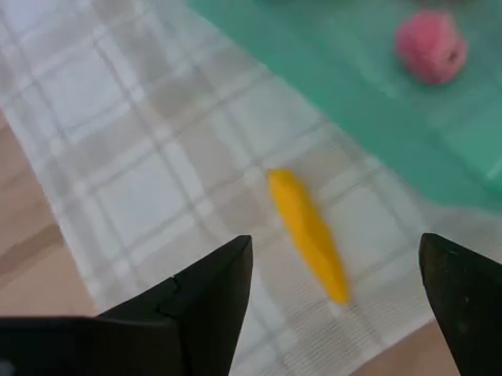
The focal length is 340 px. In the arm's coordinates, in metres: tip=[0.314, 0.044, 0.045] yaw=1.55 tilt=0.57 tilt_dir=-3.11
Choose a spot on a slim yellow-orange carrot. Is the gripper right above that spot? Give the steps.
Slim yellow-orange carrot: at (310, 235)
Going straight down, the gripper lands at: (323, 254)
Error right in the picture ≈ -0.006 m
Error up in the picture ≈ 0.008 m
Picture right, in the arm's axes = (cos(yaw), sin(yaw)) = (cos(1.55), sin(1.55)) = (0.021, 1.000)
Picture up, in the arm's axes = (-sin(yaw), cos(yaw)) = (-1.000, 0.021)
Move = error right × picture right + error up × picture up = -0.006 × (0.021, 1.000) + 0.008 × (-1.000, 0.021) = (-0.008, -0.006) m
Target = tip + move = (0.314, 0.044) + (-0.008, -0.006) = (0.306, 0.038) m
Length of the move = √((-0.008)² + (-0.006)²) = 0.010 m
Lined up (within 0.02 m)? 0.010 < 0.02, so yes
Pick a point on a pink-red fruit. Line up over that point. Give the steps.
Pink-red fruit: at (431, 47)
Going straight down, the gripper lands at: (323, 254)
Error right in the picture ≈ 0.047 m
Error up in the picture ≈ 0.087 m
Picture right, in the arm's axes = (cos(yaw), sin(yaw)) = (cos(1.55), sin(1.55)) = (0.021, 1.000)
Picture up, in the arm's axes = (-sin(yaw), cos(yaw)) = (-1.000, 0.021)
Move = error right × picture right + error up × picture up = 0.047 × (0.021, 1.000) + 0.087 × (-1.000, 0.021) = (-0.086, 0.049) m
Target = tip + move = (0.314, 0.044) + (-0.086, 0.049) = (0.228, 0.093) m
Length of the move = √((-0.086)² + 0.049²) = 0.099 m
Lined up before the move (within 0.02 m)? 0.099 ≥ 0.02, so no
